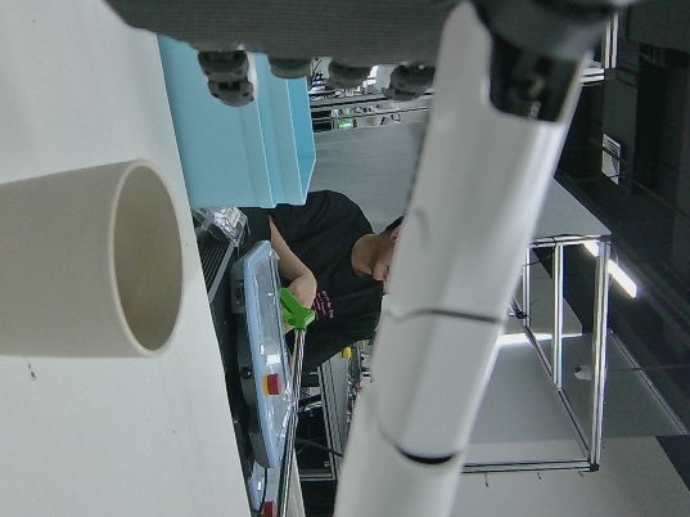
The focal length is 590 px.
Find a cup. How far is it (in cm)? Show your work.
Pixel: (58, 265)
Endpoints: (26, 180), (31, 354)
Apparent span = √((31 − 26)² + (354 − 180)²) = 174 px
Real span ≈ 6.5 cm
Distance = focal length × real span ÷ apparent span = 590 × 6.5 ÷ 174 = 22.0 cm
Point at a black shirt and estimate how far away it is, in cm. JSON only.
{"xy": [320, 230], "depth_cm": 174.2}
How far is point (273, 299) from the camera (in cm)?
95.9
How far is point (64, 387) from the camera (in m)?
0.356
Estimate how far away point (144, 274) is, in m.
0.286
